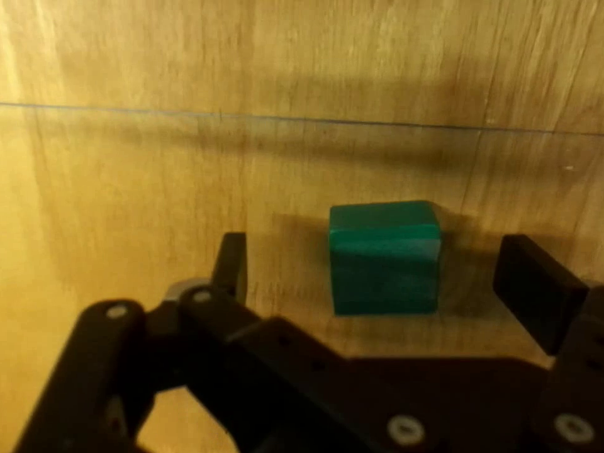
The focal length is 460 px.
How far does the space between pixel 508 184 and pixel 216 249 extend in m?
0.121

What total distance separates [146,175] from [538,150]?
0.154m

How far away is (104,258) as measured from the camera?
8.15 inches

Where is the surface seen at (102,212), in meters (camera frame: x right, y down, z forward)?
(-0.087, -0.006, 0.199)

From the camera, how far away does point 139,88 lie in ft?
0.584

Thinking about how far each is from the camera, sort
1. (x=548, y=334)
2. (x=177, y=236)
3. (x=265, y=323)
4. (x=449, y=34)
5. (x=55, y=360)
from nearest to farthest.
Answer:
(x=265, y=323) → (x=548, y=334) → (x=449, y=34) → (x=177, y=236) → (x=55, y=360)

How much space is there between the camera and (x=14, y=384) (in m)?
0.241

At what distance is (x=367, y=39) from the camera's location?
6.48 inches

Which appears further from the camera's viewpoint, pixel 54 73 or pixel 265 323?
pixel 54 73

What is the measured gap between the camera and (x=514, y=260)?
152 mm

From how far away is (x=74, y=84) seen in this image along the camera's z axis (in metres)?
0.180

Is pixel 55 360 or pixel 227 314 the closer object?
pixel 227 314

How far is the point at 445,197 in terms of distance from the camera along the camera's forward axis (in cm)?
18.3

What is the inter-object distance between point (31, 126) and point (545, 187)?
20.6 cm

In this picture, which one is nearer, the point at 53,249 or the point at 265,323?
the point at 265,323

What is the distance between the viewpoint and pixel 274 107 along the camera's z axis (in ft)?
0.577

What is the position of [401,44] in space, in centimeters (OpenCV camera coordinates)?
(3.5, -6.4, 16.4)

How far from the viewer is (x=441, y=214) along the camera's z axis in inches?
7.30

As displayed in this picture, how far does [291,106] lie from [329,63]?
0.021 m

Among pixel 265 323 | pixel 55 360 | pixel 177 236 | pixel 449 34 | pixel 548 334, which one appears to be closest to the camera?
pixel 265 323

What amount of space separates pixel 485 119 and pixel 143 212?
0.142 m

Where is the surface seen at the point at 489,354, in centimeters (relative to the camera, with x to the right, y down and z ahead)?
(8.3, 5.7, 20.7)

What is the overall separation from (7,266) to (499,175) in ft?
0.721
